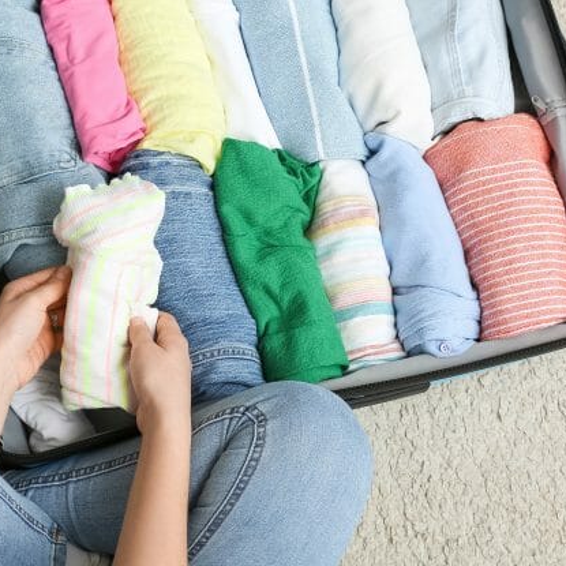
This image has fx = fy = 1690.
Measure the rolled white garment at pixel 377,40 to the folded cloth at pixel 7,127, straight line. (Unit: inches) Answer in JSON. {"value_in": 14.2}
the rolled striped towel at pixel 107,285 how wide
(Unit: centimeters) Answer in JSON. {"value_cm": 7.3}
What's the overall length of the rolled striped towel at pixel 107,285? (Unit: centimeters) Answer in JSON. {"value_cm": 19.9}
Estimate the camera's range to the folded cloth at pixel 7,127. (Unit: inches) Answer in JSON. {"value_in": 61.2}
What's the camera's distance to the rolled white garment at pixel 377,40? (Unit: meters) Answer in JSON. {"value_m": 1.602}
